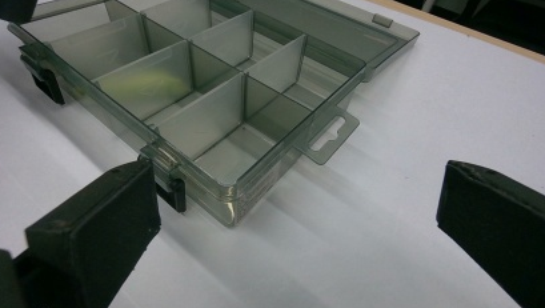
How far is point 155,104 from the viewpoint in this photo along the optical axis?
0.620 feet

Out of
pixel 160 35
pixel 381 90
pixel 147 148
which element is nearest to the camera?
pixel 147 148

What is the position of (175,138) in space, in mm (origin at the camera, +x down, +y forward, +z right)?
(-8, 151, -51)

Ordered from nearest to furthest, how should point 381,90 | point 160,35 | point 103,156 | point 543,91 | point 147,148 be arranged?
point 147,148 < point 103,156 < point 160,35 < point 381,90 < point 543,91

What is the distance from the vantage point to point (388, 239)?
15.3 centimetres

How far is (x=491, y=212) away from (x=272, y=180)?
101mm

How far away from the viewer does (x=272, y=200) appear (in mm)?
161

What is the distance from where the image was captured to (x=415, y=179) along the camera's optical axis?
0.181m

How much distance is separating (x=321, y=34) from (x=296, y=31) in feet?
0.309

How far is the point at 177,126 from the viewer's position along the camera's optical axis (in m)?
0.148

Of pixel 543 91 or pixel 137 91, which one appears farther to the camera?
pixel 543 91

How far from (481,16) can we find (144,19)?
1093 millimetres

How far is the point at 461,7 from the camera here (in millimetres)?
1337

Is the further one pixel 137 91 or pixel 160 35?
pixel 160 35

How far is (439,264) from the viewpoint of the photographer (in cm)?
14.7

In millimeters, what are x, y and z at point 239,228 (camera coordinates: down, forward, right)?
(38, 148, -17)

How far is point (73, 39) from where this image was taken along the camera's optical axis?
17.4 centimetres

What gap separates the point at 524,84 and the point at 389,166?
18.6 centimetres

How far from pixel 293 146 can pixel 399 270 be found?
0.265ft

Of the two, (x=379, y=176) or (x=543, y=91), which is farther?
(x=543, y=91)

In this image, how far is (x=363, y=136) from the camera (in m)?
0.200

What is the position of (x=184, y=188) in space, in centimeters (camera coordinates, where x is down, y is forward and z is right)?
(1.6, 13.7, -4.2)

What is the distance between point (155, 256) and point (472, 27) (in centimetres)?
107.6
